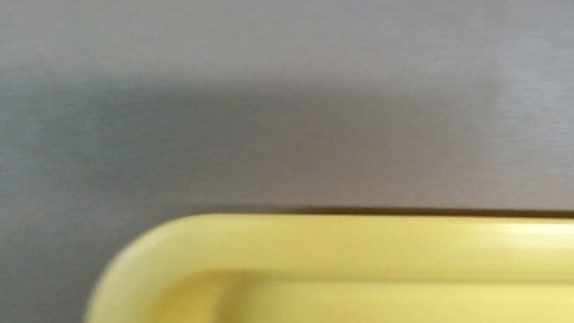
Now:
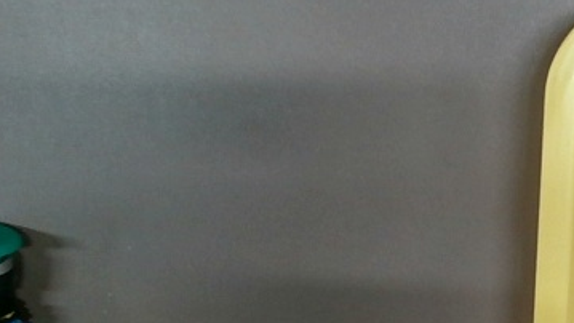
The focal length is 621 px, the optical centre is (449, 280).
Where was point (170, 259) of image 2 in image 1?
out of view
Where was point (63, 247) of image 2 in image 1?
out of view
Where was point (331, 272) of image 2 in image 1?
out of view
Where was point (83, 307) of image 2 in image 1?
out of view
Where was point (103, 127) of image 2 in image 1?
out of view
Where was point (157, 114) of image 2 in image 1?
out of view
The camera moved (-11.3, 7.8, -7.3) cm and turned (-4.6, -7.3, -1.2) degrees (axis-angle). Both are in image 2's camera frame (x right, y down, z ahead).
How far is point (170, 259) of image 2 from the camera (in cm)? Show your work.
Match in image 1: out of view, so can't triangulate
Depth: about 30.9 cm
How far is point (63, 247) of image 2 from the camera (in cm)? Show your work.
Match in image 1: out of view, so can't triangulate
Depth: about 31.2 cm
